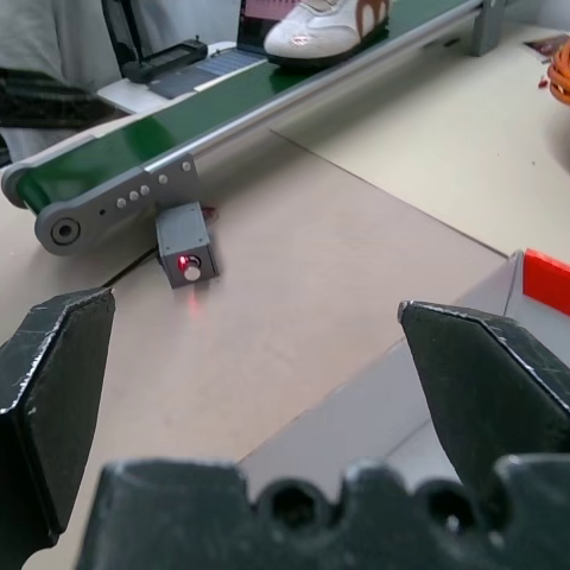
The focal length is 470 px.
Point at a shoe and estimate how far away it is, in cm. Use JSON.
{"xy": [322, 32], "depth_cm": 43.3}
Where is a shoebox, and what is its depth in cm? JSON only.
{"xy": [549, 309], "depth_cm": 19.6}
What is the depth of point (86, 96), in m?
0.331
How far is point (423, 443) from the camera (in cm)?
22.8
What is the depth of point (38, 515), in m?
0.067
